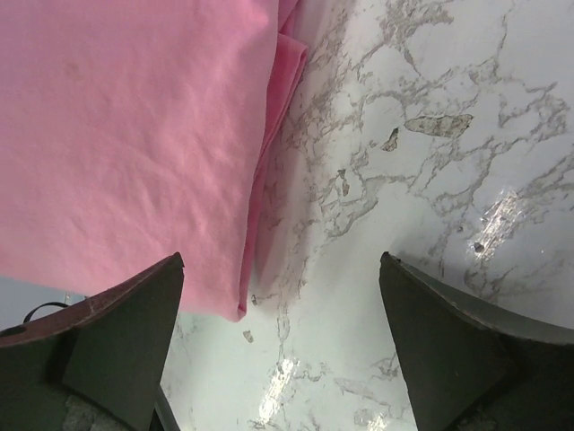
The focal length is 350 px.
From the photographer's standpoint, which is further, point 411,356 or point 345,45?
point 345,45

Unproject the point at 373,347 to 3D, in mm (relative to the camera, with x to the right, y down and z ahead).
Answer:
(40, 59, 157)

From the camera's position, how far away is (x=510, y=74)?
11.9 centimetres

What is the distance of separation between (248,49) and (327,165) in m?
0.068

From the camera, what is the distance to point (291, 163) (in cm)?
20.1

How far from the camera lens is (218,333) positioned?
25.5 cm

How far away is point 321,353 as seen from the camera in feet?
0.593

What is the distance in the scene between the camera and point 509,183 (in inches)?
4.69

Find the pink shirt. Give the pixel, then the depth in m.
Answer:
[126, 135], 0.194 m

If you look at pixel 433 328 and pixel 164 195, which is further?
pixel 164 195

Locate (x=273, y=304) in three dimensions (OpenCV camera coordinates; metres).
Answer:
(-0.007, 0.053, 0.209)

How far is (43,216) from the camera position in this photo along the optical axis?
205 millimetres

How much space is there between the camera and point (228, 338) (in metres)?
0.245

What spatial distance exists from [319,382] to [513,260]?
112 mm

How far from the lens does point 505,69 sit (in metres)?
0.121

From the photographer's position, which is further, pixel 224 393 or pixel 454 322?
pixel 224 393

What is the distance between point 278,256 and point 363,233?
62mm
